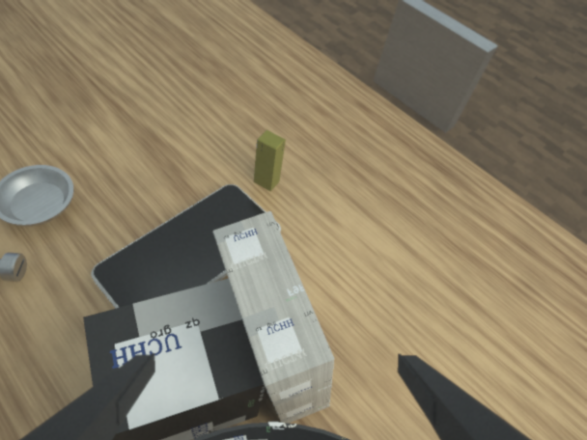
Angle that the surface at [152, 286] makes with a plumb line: 90 degrees
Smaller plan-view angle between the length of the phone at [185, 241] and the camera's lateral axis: 44 degrees
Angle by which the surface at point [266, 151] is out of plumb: 1 degree
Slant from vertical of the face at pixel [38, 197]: 90 degrees
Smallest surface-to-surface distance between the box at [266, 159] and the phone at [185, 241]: 18 mm
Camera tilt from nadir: 37 degrees
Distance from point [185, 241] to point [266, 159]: 103 mm
